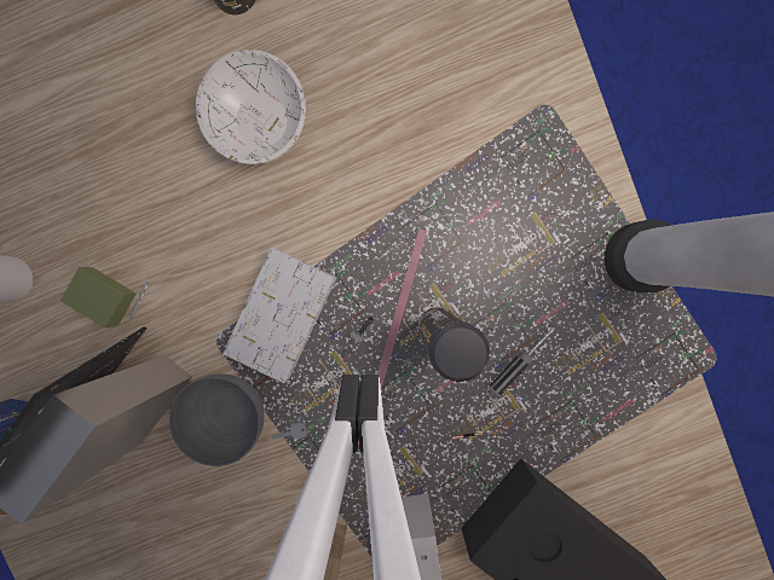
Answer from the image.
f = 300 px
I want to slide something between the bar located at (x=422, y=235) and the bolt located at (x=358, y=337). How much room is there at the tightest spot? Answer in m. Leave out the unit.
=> 0.023
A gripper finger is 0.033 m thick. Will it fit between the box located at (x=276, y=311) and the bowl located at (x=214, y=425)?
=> no
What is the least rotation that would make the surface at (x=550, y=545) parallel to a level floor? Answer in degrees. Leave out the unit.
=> 0
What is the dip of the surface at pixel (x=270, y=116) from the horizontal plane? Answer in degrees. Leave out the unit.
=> 0
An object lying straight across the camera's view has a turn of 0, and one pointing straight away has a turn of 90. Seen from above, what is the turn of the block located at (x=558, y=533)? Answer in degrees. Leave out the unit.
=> 38
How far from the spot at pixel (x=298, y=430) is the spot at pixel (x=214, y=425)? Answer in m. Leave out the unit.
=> 0.110
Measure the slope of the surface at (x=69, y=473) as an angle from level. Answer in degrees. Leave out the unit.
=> 90
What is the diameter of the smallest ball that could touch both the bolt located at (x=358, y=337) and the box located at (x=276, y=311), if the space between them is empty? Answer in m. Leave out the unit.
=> 0.047
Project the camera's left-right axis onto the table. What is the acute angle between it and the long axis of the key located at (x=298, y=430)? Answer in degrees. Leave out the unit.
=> 15
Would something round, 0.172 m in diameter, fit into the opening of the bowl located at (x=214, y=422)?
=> no
